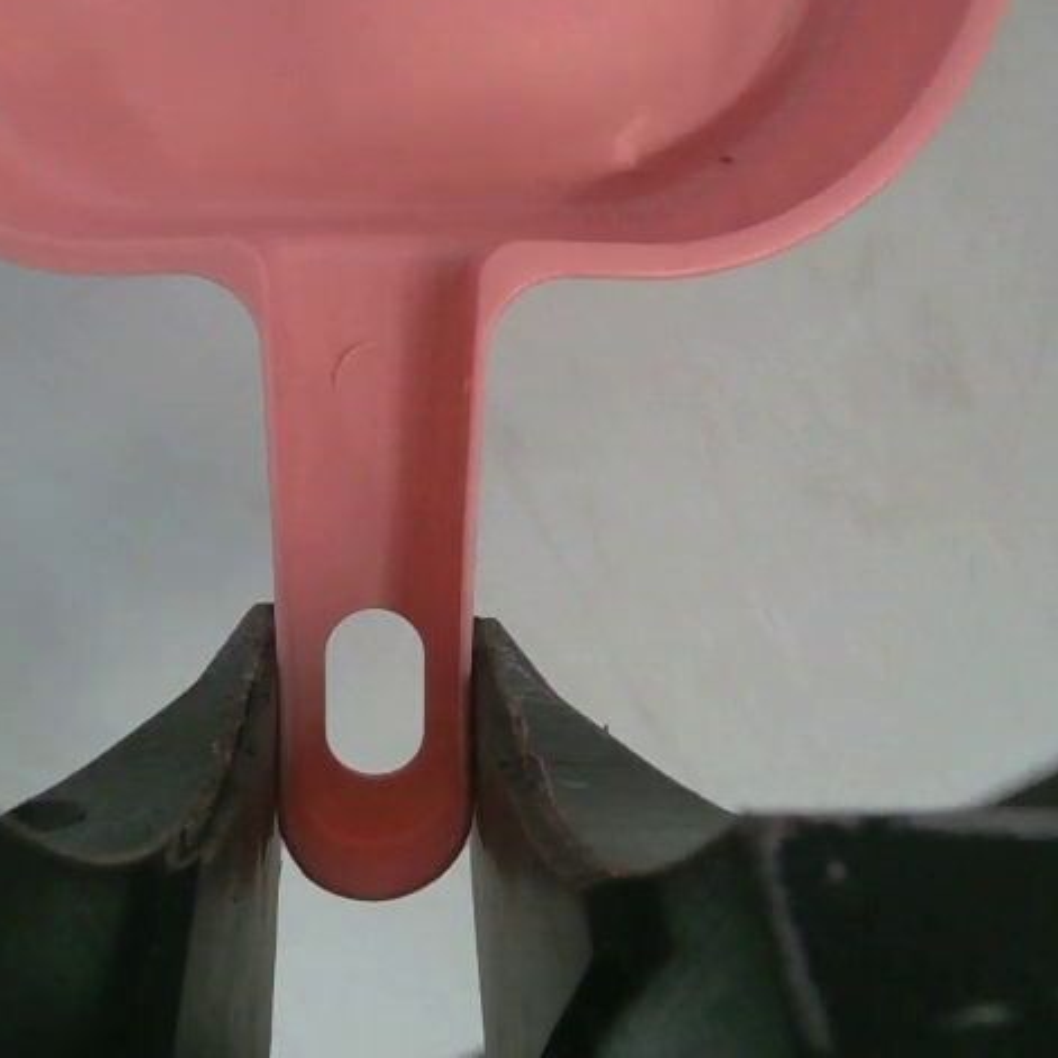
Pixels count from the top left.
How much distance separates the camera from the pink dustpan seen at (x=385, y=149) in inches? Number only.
5.5
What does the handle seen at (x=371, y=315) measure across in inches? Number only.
1.0
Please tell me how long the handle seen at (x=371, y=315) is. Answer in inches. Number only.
3.2
